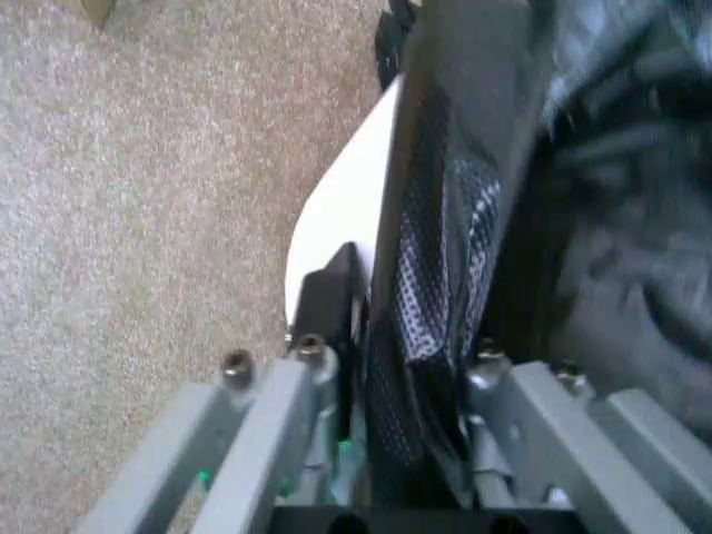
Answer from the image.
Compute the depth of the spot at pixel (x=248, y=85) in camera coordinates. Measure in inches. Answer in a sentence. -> I'd estimate 12.8 inches.
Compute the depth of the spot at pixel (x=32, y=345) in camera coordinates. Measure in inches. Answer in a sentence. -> I'd estimate 10.2 inches.
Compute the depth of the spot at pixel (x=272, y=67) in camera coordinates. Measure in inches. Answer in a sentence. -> I'd estimate 13.0 inches.
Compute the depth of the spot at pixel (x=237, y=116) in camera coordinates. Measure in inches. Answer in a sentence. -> I'd estimate 12.6 inches.
